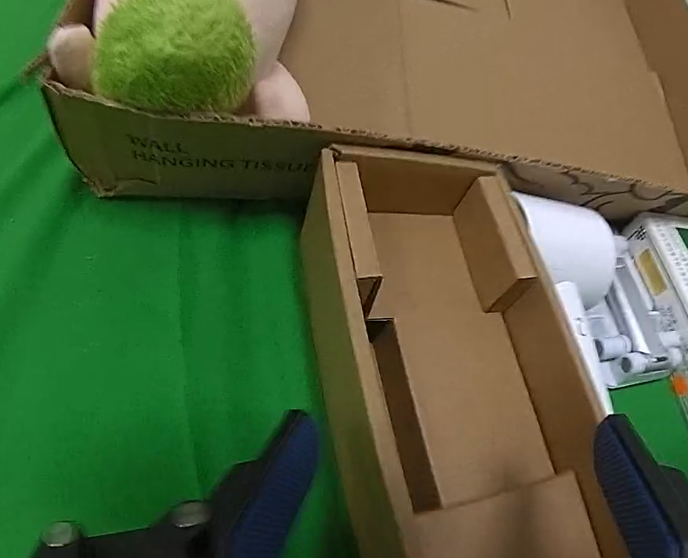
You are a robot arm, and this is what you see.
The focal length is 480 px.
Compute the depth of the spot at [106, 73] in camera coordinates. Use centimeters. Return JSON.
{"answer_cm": 13.9}
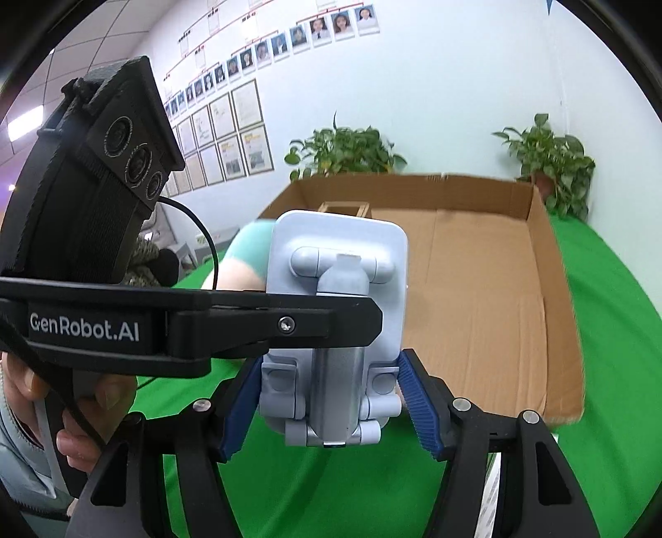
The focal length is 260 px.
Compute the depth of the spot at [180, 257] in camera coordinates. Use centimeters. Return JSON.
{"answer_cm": 180.2}
